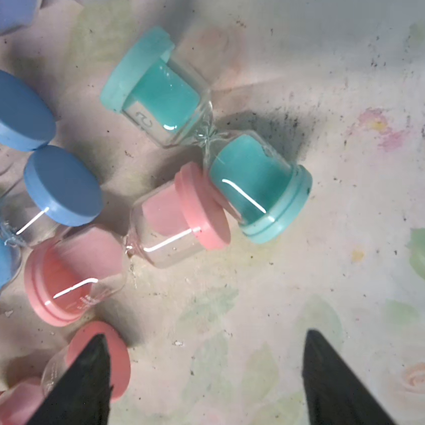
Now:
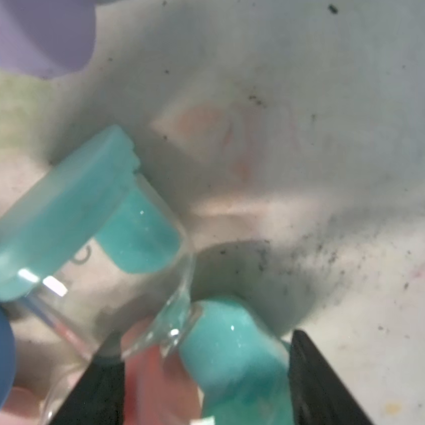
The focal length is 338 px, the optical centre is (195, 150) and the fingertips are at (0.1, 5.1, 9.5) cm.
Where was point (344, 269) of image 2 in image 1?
[303, 132]
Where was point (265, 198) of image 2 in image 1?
[250, 83]
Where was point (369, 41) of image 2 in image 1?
out of view
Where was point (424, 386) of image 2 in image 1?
[376, 231]
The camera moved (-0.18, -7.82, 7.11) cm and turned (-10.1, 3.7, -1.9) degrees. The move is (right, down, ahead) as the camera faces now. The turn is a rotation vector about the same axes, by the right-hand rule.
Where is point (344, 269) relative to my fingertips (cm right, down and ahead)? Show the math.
Same point in image 1: (303, 132)
Lens distortion: small
Corrected for the turn = (303, 132) rotated by (10.1, -3.7, 1.9) degrees = (283, 75)
Shift in y = 75 − 269 = -194 px
Pixels from centre = 75 − 150 = -75 px
Depth = (focal length × move down − pixels from centre × move ahead) ÷ shift = (338 × (-7.82) − (-75) × 7.11) ÷ (-194) = (-2643.16 − (-533.25)) ÷ (-194) = -2109.91 ÷ (-194) = 10.9 cm
Right of the camera ≈ 4.8 cm
Down from the camera ≈ 3.6 cm
Offset = (right, down, depth) − fingertips = (4.8, 3.6, 10.9) − (0.1, 5.1, 9.5) = (4.7, -1.5, 1.4) cm
Would closing now pinch that exact spot? no
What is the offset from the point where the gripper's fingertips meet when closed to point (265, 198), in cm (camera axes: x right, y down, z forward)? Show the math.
Same point in image 1: (250, 83)
Lens distortion: small
Corrected for the turn = (250, 83) rotated by (10.1, -3.7, 1.9) degrees = (233, 21)
Shift in y = 21 − 198 = -177 px
Pixels from centre = 21 − 150 = -129 px
Depth = (focal length × move down − pixels from centre × move ahead) ÷ shift = (338 × (-7.82) − (-129) × 7.11) ÷ (-177) = (-2643.16 − (-917.19)) ÷ (-177) = -1725.97 ÷ (-177) = 9.8 cm
Right of the camera = (x − centre x) × depth ÷ focal length = (265 − 195) × 9.8 ÷ 338 = 2.0 cm
Down from the camera = (y − centre y) × depth ÷ focal length = (198 − 150) × 9.8 ÷ 338 = 1.4 cm
Offset = (right, down, depth) − fingertips = (2.0, 1.4, 9.8) − (0.1, 5.1, 9.5) = (1.9, -3.7, 0.3) cm
Would closing now pinch that exact spot? no
